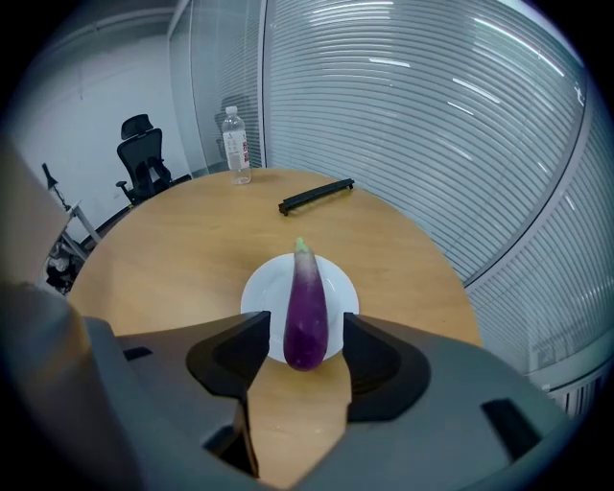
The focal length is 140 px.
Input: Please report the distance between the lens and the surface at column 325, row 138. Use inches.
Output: 18.1 in
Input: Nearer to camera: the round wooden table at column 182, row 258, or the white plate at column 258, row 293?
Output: the white plate
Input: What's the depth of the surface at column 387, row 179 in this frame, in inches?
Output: 15.9 in
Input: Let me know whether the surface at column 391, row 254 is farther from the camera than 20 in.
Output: no
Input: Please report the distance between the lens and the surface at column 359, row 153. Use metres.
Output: 0.417 m
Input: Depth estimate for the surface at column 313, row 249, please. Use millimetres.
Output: 265 mm
